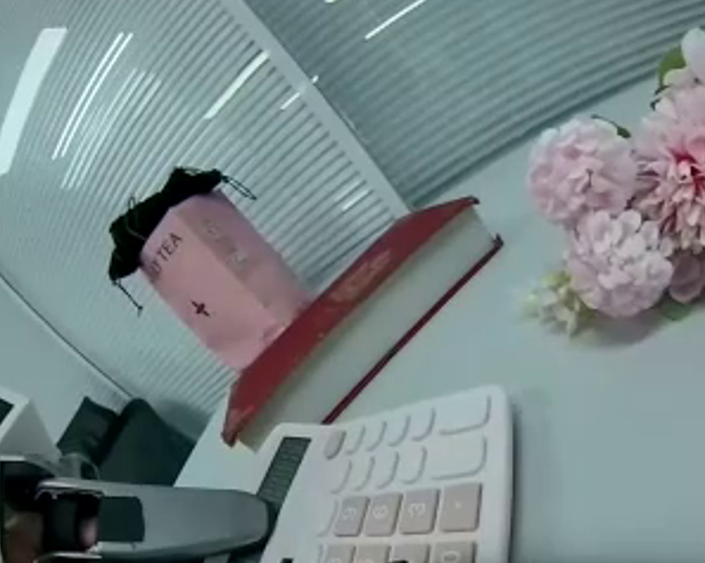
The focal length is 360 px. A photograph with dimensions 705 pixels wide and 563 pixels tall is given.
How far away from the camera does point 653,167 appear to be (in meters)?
0.102

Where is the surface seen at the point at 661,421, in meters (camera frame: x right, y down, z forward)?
(0.106, 0.043, 0.087)

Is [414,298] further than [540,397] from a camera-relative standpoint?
Yes

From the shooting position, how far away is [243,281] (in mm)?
594

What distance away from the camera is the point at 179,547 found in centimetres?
11.9

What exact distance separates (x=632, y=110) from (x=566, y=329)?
456 mm

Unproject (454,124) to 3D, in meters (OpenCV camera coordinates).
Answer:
(0.176, -0.302, 0.666)

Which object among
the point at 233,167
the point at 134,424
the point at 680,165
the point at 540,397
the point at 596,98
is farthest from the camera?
the point at 134,424

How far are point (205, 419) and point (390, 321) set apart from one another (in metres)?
1.108

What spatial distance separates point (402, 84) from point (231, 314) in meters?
0.503

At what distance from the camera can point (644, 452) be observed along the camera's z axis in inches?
3.28

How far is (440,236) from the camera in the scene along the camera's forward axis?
0.290m

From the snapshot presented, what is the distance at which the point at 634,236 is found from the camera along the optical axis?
4.14 inches

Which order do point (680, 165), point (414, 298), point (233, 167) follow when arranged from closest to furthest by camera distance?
point (680, 165)
point (414, 298)
point (233, 167)

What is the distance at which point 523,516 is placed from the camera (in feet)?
0.323

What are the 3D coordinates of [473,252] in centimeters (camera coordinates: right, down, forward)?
(10.2, -2.8, 30.3)

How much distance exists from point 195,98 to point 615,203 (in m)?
0.830

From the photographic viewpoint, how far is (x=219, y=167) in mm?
792

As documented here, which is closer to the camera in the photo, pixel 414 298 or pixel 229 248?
pixel 414 298

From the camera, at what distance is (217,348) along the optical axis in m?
0.680

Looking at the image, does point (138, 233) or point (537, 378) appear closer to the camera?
point (537, 378)

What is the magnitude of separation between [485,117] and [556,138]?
59.9cm

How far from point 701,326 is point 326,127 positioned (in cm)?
69.6
